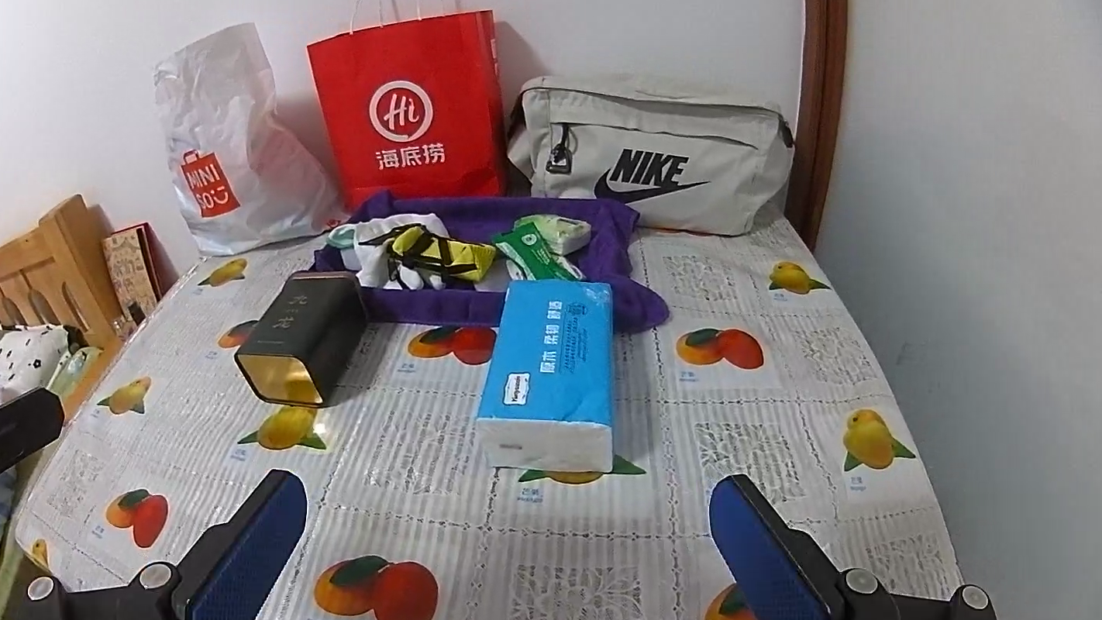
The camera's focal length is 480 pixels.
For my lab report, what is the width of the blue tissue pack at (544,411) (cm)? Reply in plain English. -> A grasp on the blue tissue pack at (544,411) requires a jaw opening of about 8 centimetres.
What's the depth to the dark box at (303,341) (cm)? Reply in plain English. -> The dark box at (303,341) sits 36 centimetres from the camera.
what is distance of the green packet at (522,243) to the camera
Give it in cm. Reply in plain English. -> From where the picture was taken, the green packet at (522,243) is about 51 centimetres away.
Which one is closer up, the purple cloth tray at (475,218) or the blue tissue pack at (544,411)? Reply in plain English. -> Of the purple cloth tray at (475,218) and the blue tissue pack at (544,411), the shallower in depth is the blue tissue pack.
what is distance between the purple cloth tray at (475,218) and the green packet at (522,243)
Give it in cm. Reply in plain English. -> In the real scene, the purple cloth tray at (475,218) and the green packet at (522,243) are separated by 12 centimetres, point to point.
